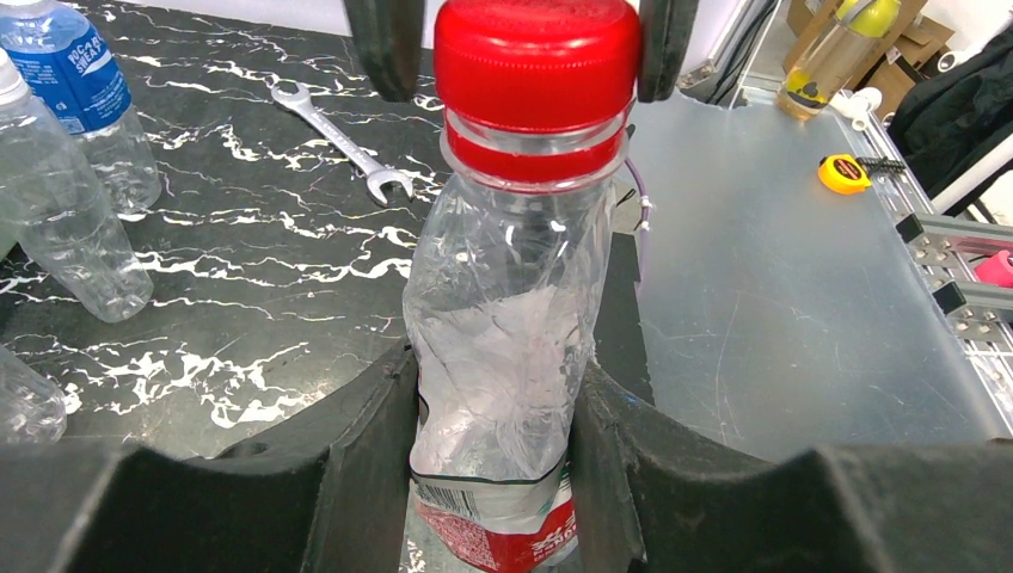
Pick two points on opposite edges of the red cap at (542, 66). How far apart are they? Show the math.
Actual size ≈ 3.0 cm
Edge pixels: (435, 66), (638, 66)
Size in the image = 638 - 435 = 203 px
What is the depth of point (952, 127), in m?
0.960
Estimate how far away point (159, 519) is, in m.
0.040
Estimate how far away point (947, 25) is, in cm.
246.0
